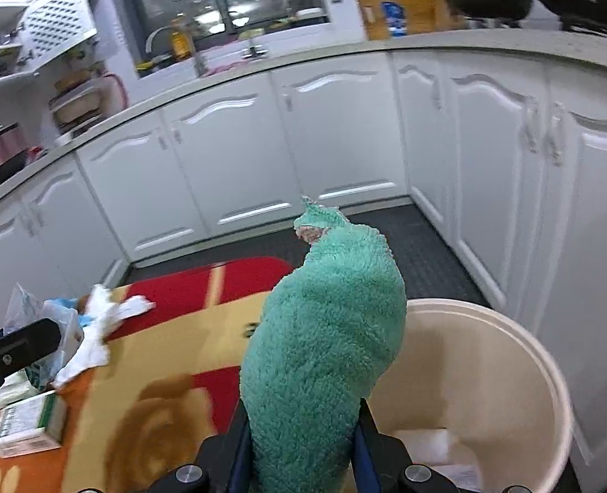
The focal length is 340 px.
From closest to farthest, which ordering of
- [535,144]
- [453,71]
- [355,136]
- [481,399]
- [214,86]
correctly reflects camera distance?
[481,399], [535,144], [453,71], [214,86], [355,136]

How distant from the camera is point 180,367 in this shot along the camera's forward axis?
27.0 centimetres

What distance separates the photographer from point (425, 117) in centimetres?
104.6

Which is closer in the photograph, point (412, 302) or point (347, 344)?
point (347, 344)

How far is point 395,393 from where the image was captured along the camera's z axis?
1.367 ft

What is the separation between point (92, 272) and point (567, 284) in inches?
62.05

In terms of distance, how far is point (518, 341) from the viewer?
298mm

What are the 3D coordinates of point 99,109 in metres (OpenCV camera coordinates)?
(-1.135, -0.860, 1.610)

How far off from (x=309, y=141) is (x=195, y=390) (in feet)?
4.102

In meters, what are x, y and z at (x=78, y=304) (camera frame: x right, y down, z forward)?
(-0.329, 0.068, 0.418)

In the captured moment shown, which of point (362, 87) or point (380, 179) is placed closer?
point (362, 87)

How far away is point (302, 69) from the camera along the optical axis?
1.206 m

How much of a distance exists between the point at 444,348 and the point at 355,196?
117.5 cm

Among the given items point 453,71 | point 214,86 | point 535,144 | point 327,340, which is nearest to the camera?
point 327,340

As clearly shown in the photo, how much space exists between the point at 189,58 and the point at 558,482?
2204mm

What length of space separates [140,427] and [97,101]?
1942 millimetres

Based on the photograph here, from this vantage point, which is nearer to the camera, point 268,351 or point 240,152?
point 268,351

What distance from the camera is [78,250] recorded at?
1.200 metres

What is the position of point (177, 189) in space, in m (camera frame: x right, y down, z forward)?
(-0.545, -0.271, 1.429)

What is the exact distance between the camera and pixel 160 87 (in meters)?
1.659

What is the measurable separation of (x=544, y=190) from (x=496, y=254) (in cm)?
29.4

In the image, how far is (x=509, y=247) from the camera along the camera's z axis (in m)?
0.695

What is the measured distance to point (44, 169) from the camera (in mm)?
1056
